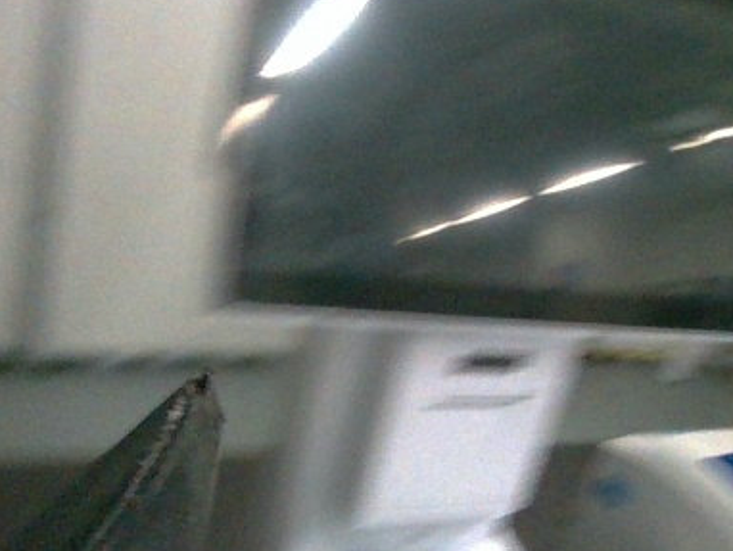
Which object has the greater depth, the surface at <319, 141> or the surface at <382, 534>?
surface at <382, 534>
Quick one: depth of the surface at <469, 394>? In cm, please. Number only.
49.5
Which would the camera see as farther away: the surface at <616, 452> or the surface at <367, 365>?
surface at <616, 452>
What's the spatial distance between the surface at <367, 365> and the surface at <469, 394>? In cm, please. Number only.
7.2
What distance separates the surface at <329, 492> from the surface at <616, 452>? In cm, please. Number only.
25.8
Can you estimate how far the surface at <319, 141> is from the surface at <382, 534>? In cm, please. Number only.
29.2
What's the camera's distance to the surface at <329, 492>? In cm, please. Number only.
51.2
